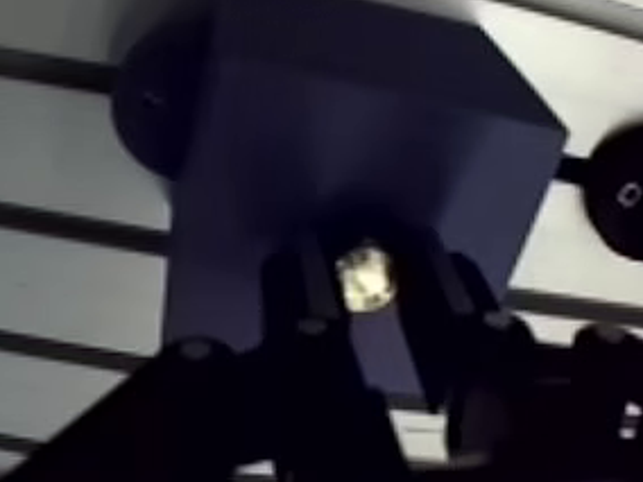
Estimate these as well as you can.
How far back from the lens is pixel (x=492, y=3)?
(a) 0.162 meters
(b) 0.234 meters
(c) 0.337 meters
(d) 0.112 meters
b
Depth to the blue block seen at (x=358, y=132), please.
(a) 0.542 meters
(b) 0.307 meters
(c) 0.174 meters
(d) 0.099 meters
c
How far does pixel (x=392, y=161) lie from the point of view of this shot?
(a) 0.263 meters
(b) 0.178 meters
b
